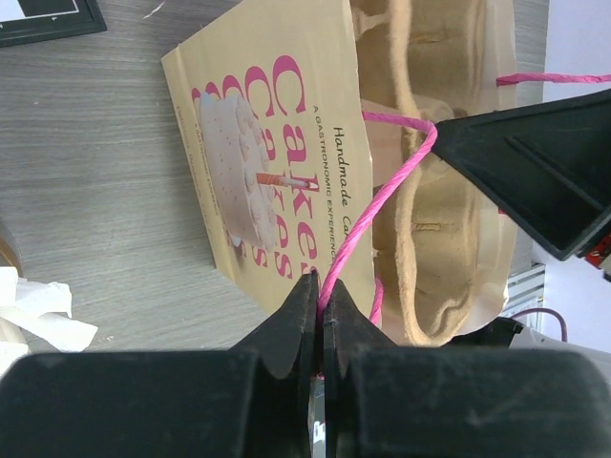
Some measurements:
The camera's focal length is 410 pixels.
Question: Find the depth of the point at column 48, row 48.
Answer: about 333 mm

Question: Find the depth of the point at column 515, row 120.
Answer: about 164 mm

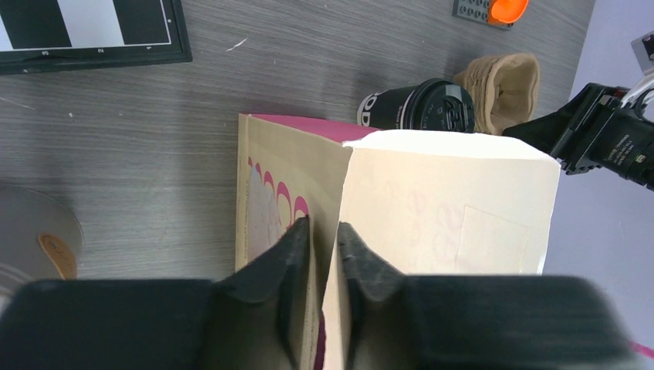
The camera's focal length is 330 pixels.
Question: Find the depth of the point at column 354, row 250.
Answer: about 105 mm

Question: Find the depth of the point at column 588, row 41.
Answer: about 666 mm

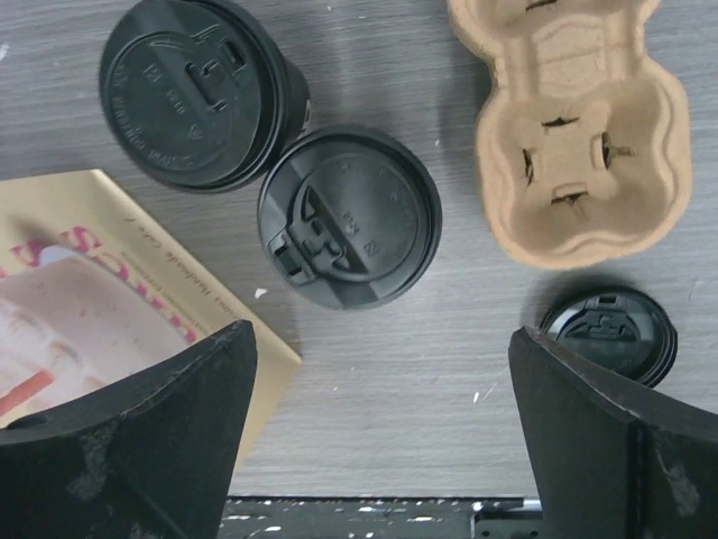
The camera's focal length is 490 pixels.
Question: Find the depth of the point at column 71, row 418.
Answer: about 79 mm

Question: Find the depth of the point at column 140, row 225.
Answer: about 367 mm

